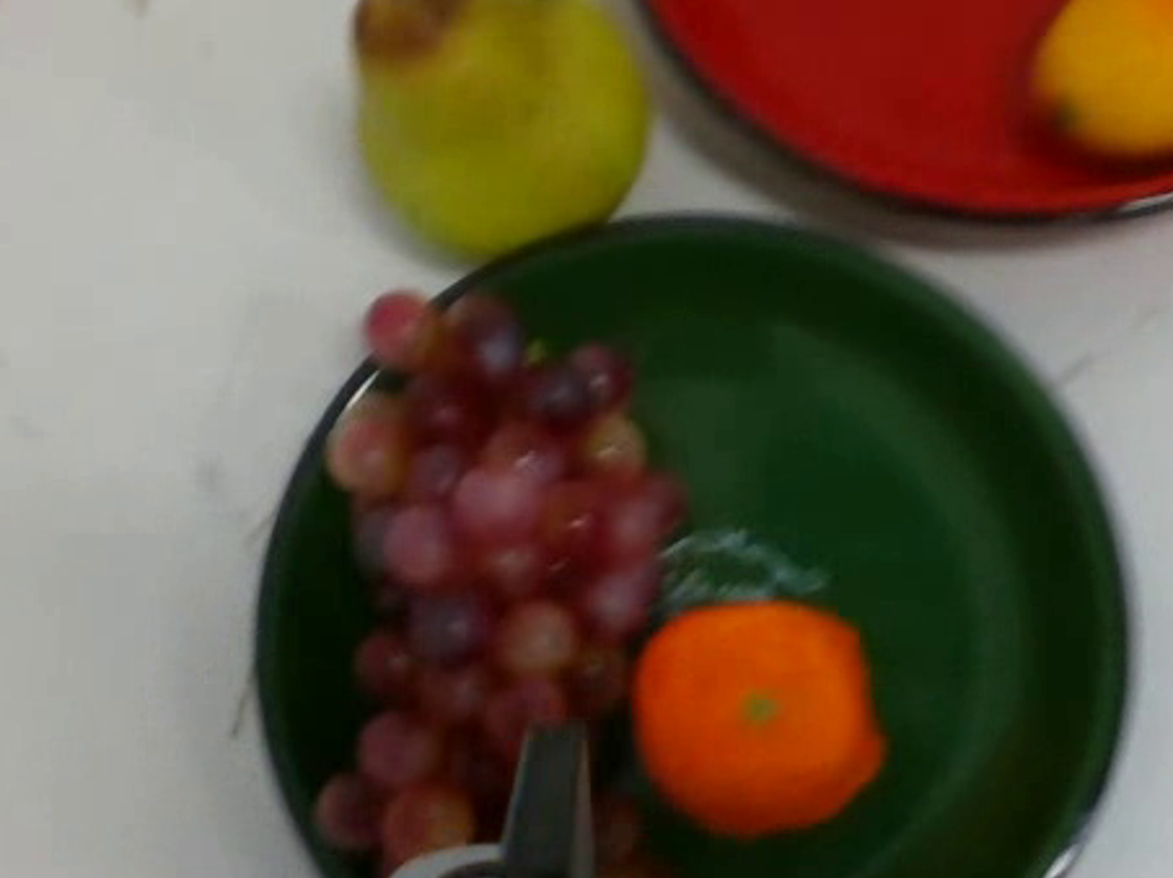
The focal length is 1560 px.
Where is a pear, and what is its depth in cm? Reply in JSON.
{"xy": [495, 107], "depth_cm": 37.9}
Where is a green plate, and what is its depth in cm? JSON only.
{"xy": [959, 521], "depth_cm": 40.8}
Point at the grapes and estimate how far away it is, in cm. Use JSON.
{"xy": [490, 573], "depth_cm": 37.5}
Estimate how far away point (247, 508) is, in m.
0.449
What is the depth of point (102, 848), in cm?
43.6
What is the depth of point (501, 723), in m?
0.373
